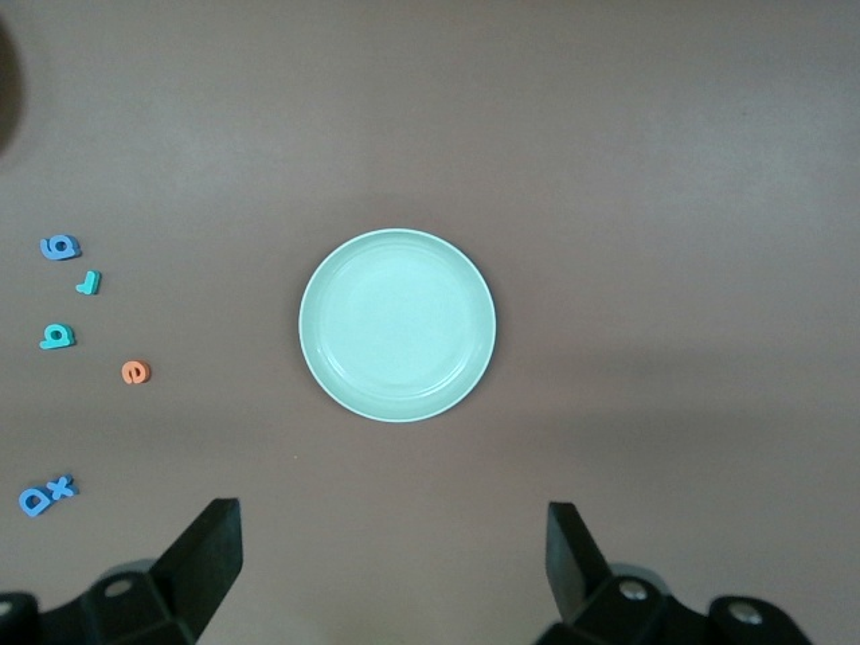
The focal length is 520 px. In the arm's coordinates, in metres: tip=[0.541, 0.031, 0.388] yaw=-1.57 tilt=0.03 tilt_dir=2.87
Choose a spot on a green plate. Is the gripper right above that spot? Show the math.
Green plate: at (398, 315)
Spot straight below the gripper: (422, 327)
Error right in the image ≈ -0.025 m
Error up in the image ≈ 0.013 m
Image right, in the arm's axes = (cos(yaw), sin(yaw)) = (cos(-1.57), sin(-1.57)) = (0.001, -1.000)
Image up, in the arm's axes = (-sin(yaw), cos(yaw)) = (1.000, 0.001)
Move = error right * image right + error up * image up = -0.025 * (0.001, -1.000) + 0.013 * (1.000, 0.001) = (0.013, 0.025) m
Goal = tip + move = (0.541, 0.031) + (0.013, 0.025) = (0.554, 0.056) m
Distance to move = sqrt(0.013^2 + 0.025^2) = 0.028 m
Lined up (within 0.02 m)? 0.028 >= 0.02, so no
